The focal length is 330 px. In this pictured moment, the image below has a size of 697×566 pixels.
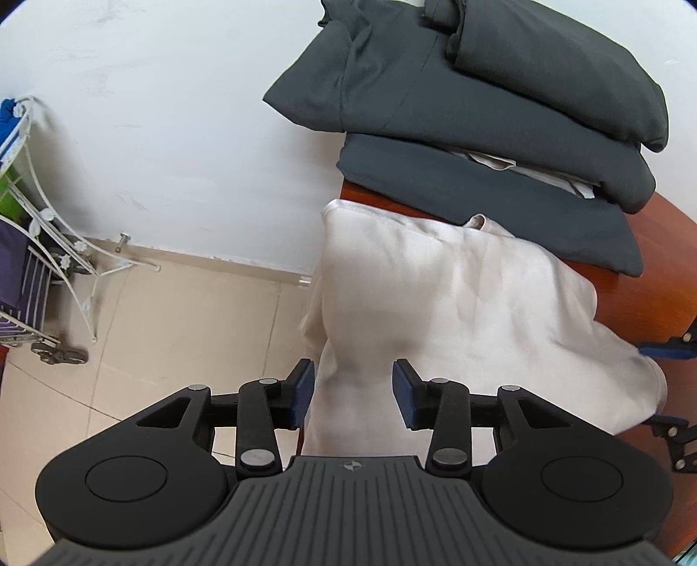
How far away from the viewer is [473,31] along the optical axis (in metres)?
0.184

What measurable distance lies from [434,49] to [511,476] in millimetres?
305

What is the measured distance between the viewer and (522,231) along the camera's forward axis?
0.282 metres

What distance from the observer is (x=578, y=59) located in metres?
0.183

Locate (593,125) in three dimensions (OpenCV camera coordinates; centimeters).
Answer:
(23.2, -15.8, 22.5)

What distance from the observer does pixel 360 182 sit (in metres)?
0.270

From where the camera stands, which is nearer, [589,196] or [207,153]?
[589,196]

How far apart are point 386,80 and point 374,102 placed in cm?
2.3

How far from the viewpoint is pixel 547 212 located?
0.277m

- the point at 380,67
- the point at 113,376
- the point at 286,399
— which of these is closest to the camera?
the point at 286,399

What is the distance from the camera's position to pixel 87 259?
2.772 ft

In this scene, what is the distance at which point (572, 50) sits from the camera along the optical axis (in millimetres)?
181

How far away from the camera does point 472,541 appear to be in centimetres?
3.9

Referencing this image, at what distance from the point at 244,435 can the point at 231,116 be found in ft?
1.913

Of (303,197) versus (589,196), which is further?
(303,197)

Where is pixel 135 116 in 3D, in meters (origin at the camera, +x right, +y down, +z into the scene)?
(-0.433, -0.338, 0.471)

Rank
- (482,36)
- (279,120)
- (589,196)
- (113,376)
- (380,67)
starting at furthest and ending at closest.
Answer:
(113,376)
(279,120)
(589,196)
(380,67)
(482,36)

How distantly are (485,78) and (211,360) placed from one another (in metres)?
0.969

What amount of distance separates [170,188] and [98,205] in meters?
0.326

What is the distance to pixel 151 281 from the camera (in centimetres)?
96.0

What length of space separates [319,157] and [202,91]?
10.16 inches

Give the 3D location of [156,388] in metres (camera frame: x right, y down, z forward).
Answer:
(-0.618, 0.314, 0.846)

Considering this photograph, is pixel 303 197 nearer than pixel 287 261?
Yes
